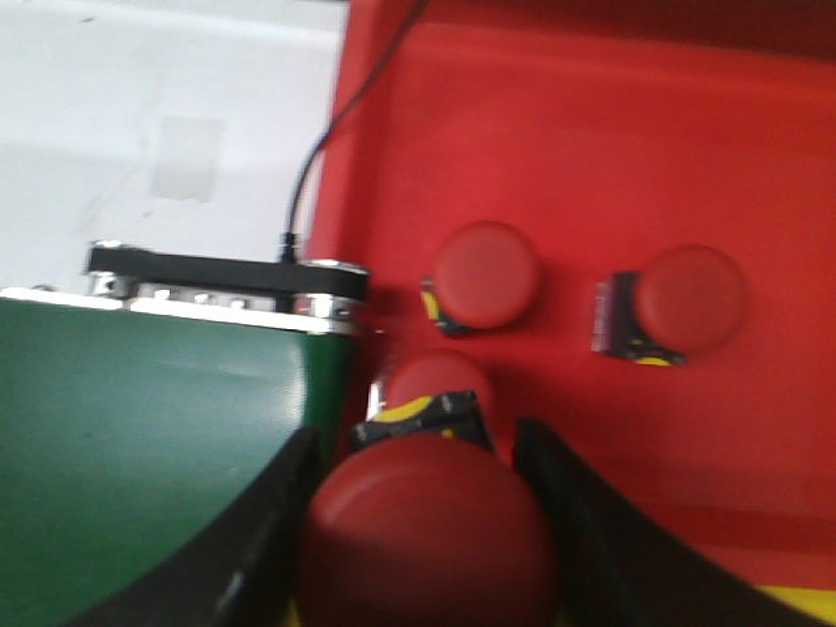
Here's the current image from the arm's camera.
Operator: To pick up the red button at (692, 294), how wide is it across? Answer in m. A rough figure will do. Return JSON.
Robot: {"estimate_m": 0.04}
